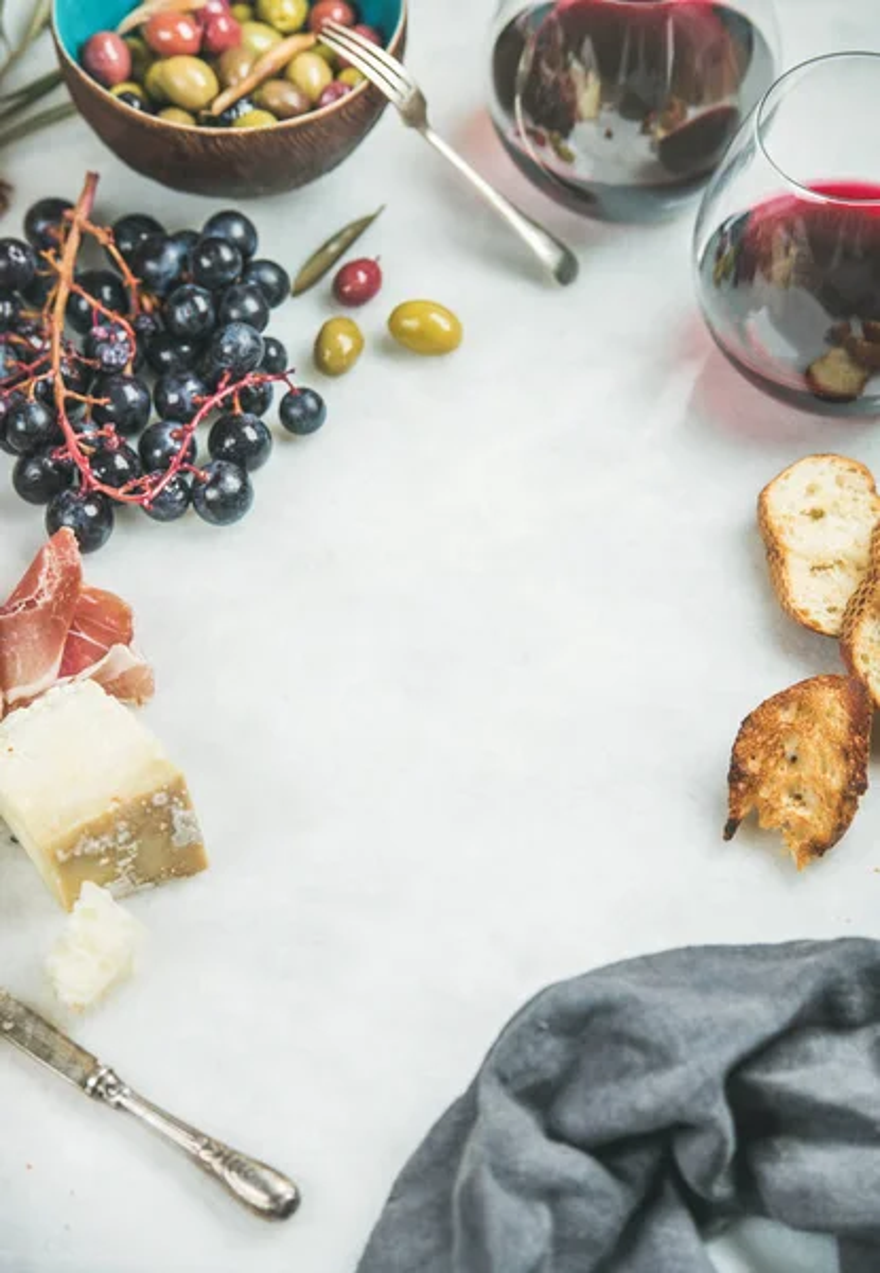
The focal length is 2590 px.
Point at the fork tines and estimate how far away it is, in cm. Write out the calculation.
Position in the image: (370, 60)
Edge pixels: (323, 26), (408, 92)
Span in the image = sqrt((408 - 323)^2 + (92 - 26)^2) = 108 px
Actual span: about 4.9 cm
Distance from the camera = focal length * actual span / span in the image = 2590 * 4.9 / 108 = 117.5 cm
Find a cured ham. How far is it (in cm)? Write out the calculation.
Position in the image: (107, 648)
Edge pixels: (81, 590), (130, 701)
Span in the image = sqrt((130 - 81)^2 + (701 - 590)^2) = 121 px
Actual span: about 5.1 cm
Distance from the camera = focal length * actual span / span in the image = 2590 * 5.1 / 121 = 109.2 cm
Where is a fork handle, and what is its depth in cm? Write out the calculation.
Position in the image: (514, 217)
Edge pixels: (420, 128), (575, 276)
Span in the image = sqrt((575 - 420)^2 + (276 - 128)^2) = 214 px
Actual span: about 10.1 cm
Distance from the camera = focal length * actual span / span in the image = 2590 * 10.1 / 214 = 122.2 cm
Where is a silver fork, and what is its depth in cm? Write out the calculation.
Position in the image: (420, 124)
Edge pixels: (329, 22), (573, 281)
Span in the image = sqrt((573 - 329)^2 + (281 - 22)^2) = 356 px
Actual span: about 16.3 cm
Distance from the camera = focal length * actual span / span in the image = 2590 * 16.3 / 356 = 118.6 cm
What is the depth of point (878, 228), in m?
1.086
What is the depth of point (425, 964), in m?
1.041
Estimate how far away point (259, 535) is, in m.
1.154
